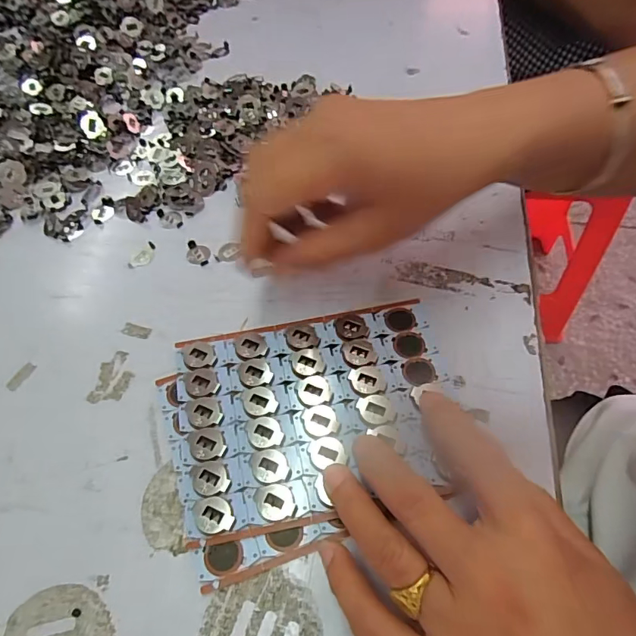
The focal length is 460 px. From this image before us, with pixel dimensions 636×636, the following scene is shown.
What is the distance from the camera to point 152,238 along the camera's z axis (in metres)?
0.33

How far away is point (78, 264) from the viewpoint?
1.061ft

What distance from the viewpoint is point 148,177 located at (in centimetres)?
37.2

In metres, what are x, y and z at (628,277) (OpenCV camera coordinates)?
(0.849, -0.104, 1.290)

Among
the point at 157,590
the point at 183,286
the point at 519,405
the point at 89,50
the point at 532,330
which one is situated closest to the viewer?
the point at 157,590

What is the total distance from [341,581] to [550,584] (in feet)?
0.27

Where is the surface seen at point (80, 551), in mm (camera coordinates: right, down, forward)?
(-116, 114, 214)

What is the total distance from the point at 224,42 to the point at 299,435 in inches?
16.20

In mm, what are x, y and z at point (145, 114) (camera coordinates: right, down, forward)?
(-149, -172, 416)

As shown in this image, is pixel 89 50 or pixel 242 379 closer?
pixel 242 379

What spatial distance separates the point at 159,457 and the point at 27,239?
204 millimetres

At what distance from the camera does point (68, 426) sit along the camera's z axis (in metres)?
0.25

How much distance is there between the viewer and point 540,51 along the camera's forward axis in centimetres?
64.0

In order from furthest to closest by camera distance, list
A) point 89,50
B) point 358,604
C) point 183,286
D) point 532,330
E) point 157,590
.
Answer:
point 89,50, point 183,286, point 532,330, point 157,590, point 358,604

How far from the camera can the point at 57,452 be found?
0.24 metres

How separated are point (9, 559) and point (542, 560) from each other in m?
0.24

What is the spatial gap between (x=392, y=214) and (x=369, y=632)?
0.18m

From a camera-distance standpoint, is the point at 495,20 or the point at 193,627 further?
the point at 495,20

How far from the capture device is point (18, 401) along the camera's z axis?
26.3cm

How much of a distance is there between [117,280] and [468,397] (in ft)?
0.78

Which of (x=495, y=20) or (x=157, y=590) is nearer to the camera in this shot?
(x=157, y=590)

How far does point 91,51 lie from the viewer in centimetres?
44.6

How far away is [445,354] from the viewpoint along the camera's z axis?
26.7 centimetres
